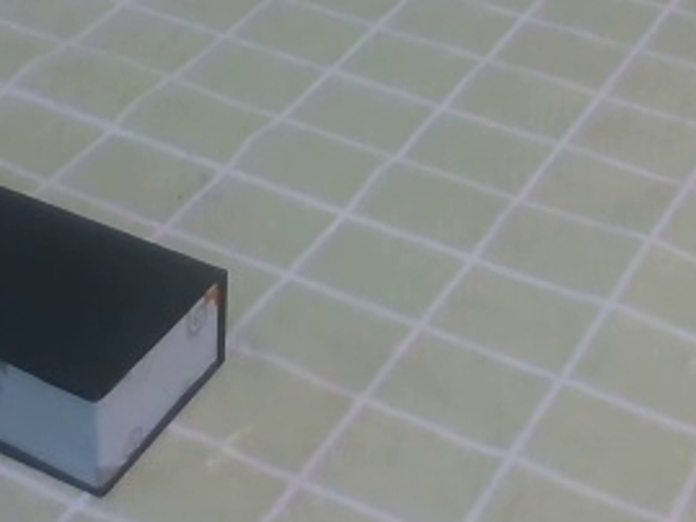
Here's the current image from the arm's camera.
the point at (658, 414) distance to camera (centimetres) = 47.4
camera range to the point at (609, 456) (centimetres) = 46.0
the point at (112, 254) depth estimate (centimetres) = 46.3
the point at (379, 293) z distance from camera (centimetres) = 51.5
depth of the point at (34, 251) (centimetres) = 46.3
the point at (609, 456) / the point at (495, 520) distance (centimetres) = 4.5
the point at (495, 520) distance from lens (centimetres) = 43.7
